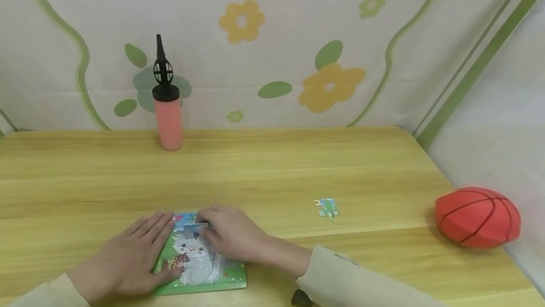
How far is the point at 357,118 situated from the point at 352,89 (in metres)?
0.117

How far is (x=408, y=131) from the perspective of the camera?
2.759 ft

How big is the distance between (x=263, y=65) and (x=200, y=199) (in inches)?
13.00

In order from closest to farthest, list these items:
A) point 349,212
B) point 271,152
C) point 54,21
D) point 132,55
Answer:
point 54,21 → point 132,55 → point 349,212 → point 271,152

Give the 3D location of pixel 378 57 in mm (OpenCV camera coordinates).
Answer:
(225, -229, 642)

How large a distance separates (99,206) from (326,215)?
16.99 inches

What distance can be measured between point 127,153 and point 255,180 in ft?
0.925

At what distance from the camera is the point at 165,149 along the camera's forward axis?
0.609 metres

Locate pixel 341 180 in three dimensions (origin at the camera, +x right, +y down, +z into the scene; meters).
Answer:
(0.151, 0.066, 0.651)

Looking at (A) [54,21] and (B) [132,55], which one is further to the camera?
(B) [132,55]

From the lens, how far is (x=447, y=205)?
558mm

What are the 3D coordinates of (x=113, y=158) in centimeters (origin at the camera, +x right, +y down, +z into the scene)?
(-33.5, 1.1, 56.0)

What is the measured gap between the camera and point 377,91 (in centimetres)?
72.2

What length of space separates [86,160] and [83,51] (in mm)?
235

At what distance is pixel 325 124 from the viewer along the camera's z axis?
774 mm

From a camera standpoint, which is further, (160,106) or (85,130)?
(85,130)

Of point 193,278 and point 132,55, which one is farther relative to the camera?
point 132,55

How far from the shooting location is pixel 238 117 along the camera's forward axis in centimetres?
67.5

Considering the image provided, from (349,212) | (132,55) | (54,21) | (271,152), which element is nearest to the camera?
(54,21)

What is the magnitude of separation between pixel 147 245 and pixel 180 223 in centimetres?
8.2

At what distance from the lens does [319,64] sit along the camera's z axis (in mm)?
622

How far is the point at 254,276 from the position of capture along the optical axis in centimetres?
45.9

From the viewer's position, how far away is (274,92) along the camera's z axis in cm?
65.0
